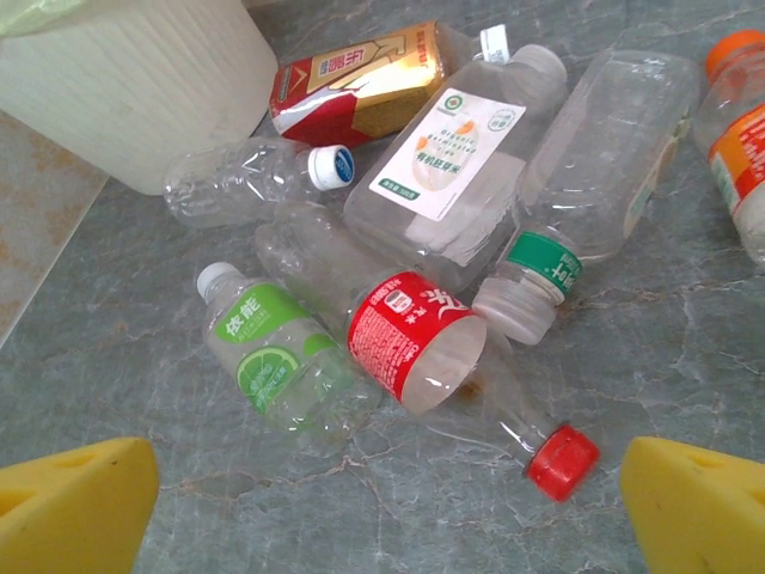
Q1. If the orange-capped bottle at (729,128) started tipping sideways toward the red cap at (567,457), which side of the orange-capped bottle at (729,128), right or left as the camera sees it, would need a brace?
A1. left

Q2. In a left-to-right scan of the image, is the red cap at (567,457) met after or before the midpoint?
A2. after

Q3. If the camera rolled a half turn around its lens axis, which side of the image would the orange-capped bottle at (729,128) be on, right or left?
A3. left

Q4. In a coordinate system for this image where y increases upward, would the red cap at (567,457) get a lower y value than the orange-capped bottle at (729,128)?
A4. yes

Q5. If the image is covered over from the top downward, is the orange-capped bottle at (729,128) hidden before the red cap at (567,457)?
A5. yes

